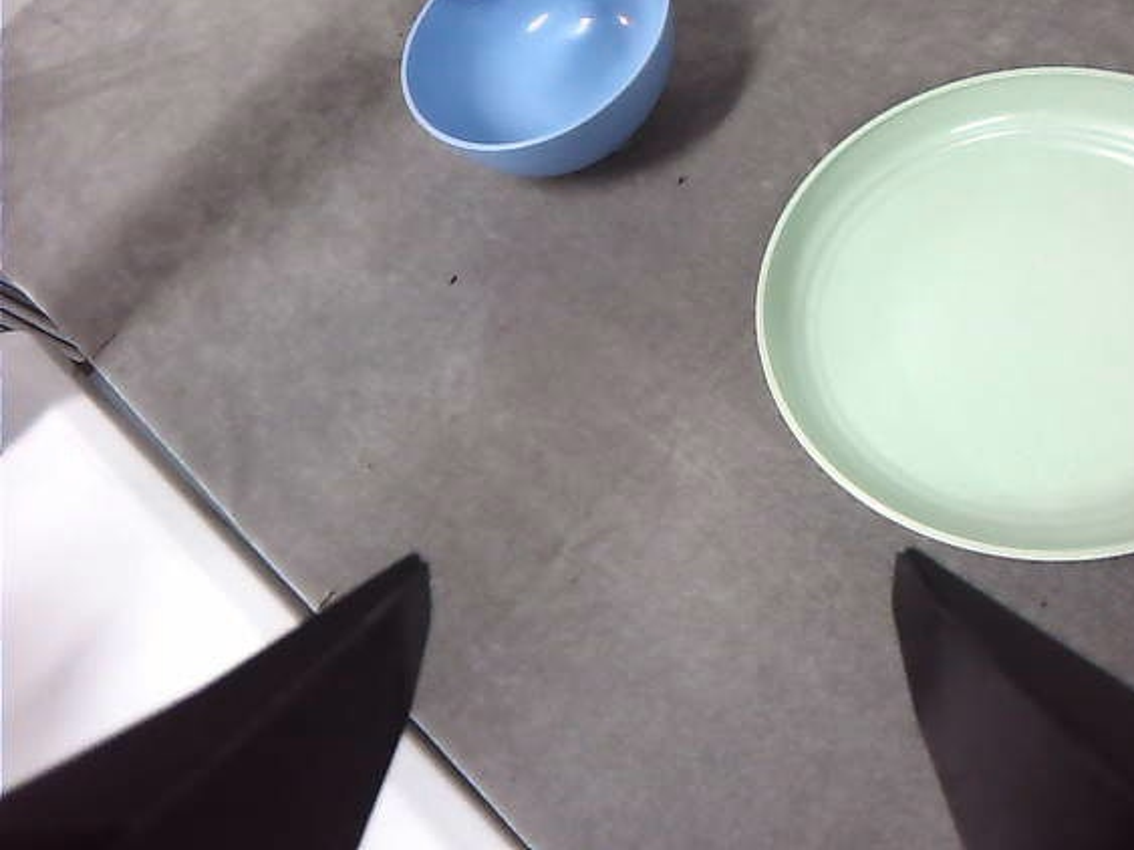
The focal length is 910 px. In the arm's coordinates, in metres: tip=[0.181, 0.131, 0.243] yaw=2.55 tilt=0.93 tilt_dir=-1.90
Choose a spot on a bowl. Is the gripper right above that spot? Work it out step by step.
Bowl: pixel (542, 45)
Spot straight below the gripper: (873, 758)
Offset right in the picture ≈ -0.131 m
Offset up in the picture ≈ 0.347 m
Picture right, in the arm's axes = (cos(yaw), sin(yaw)) = (cos(2.55), sin(2.55)) = (-0.830, 0.558)
Picture up, in the arm's axes = (-sin(yaw), cos(yaw)) = (-0.558, -0.830)
Move = offset right × picture right + offset up × picture up = -0.131 × (-0.830, 0.558) + 0.347 × (-0.558, -0.830) = (-0.085, -0.361) m
New position = tip + move = (0.181, 0.131) + (-0.085, -0.361) = (0.096, -0.230) m
Length of the move = √((-0.085)² + (-0.361)²) = 0.371 m
Lined up (within 0.02 m)? 0.371 ≥ 0.02, so no
